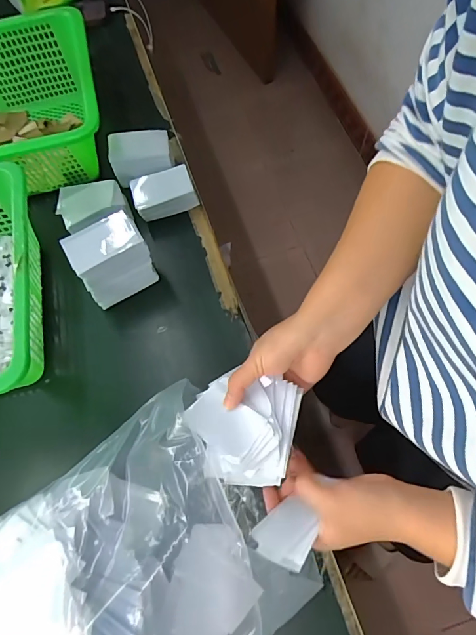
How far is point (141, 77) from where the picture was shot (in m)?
0.754

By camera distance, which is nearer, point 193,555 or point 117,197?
point 193,555

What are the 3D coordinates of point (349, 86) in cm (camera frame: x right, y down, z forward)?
(42.0, -86.9, 142.9)

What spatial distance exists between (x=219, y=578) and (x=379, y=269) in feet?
1.193

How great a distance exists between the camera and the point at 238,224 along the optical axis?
144.9cm

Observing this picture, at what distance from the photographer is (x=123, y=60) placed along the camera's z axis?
2.499 feet

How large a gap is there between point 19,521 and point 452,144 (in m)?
0.486

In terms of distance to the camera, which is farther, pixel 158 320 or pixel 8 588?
pixel 158 320

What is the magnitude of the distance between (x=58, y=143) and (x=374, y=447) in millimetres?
993

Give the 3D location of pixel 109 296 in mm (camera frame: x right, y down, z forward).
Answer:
(-179, -29, 530)

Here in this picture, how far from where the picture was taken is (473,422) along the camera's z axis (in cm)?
27.8

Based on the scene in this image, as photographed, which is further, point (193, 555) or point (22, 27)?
point (22, 27)

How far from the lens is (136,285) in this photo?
54.0cm

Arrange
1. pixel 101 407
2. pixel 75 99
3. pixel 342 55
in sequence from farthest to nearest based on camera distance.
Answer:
pixel 342 55, pixel 75 99, pixel 101 407

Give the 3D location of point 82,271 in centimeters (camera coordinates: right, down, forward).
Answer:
(-18.9, -5.5, 46.1)

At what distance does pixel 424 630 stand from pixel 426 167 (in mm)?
1209

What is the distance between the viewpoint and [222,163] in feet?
4.723

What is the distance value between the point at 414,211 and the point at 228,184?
1.220 meters

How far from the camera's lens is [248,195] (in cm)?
145.7

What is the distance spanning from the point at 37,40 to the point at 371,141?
132.9 cm

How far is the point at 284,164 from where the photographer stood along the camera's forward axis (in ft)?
5.032

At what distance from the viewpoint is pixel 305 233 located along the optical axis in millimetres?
1473

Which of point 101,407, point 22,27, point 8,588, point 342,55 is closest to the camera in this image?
point 8,588
